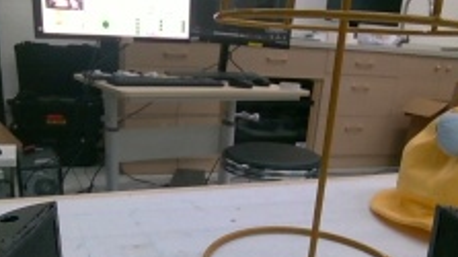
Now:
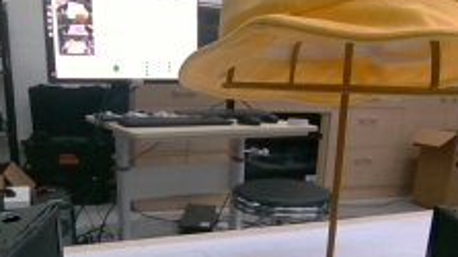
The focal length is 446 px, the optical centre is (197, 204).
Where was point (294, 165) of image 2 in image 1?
[284, 132]
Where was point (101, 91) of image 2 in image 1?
[90, 50]
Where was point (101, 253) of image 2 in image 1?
[88, 201]
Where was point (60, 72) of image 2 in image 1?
[47, 27]
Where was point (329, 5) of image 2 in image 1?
out of view
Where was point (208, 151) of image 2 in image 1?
[198, 114]
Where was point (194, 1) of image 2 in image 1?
out of view
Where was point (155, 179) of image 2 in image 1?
[144, 141]
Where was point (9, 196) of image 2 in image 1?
out of view
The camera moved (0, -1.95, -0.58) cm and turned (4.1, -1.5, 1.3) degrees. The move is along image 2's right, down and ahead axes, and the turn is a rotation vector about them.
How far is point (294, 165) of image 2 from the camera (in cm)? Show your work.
Same point in image 1: (284, 132)
Lens distortion: small
With the camera's turn undone = (284, 132) rotated by (-4.1, 1.5, -1.3) degrees = (294, 162)
Shift in y = 162 - 165 = -3 px, too small to triangulate
Depth ~ 295.3 cm
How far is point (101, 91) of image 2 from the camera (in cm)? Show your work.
Same point in image 1: (90, 50)
Lens distortion: small
With the camera's turn undone = (90, 50) rotated by (-4.1, 1.5, -1.3) degrees = (101, 88)
Shift in y = 88 - 91 = -3 px, too small to triangulate
Depth ~ 282.1 cm
